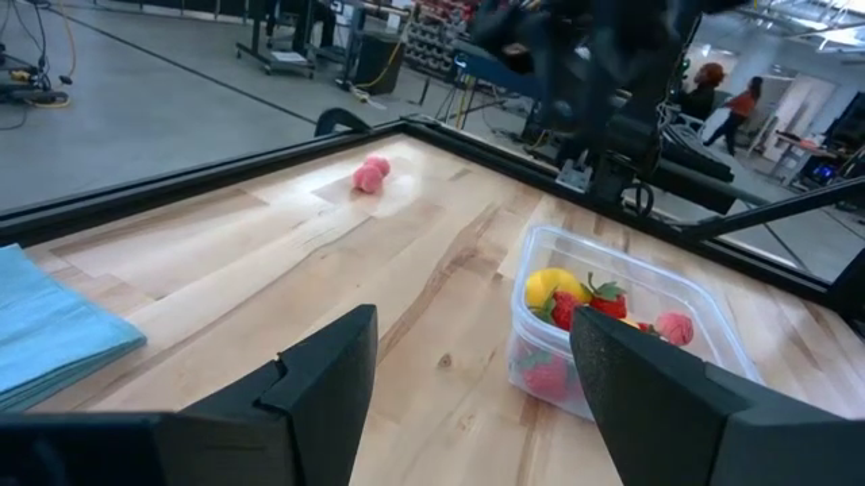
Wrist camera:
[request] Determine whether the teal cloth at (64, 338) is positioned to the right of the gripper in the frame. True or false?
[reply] False.
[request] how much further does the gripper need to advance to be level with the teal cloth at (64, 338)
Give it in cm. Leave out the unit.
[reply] 11.4
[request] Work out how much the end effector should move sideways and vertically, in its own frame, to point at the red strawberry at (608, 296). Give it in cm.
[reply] 12.9 right, 10.2 down
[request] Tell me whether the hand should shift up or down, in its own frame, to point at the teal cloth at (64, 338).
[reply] down
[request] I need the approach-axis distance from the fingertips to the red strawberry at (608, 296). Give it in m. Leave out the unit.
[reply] 0.223
